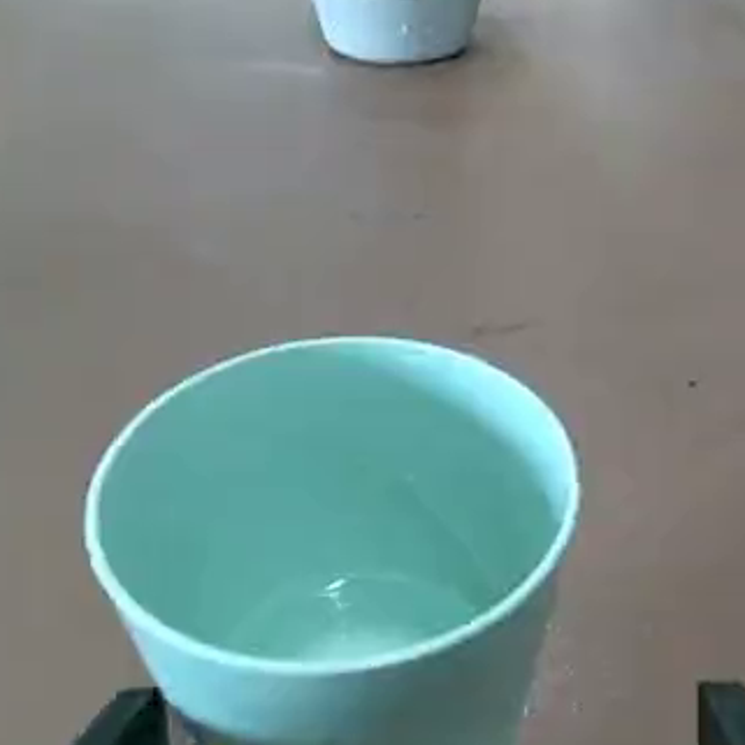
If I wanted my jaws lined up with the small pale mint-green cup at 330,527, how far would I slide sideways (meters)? 0.03 meters to the left
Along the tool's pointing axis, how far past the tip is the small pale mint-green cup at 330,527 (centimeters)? 4 centimeters
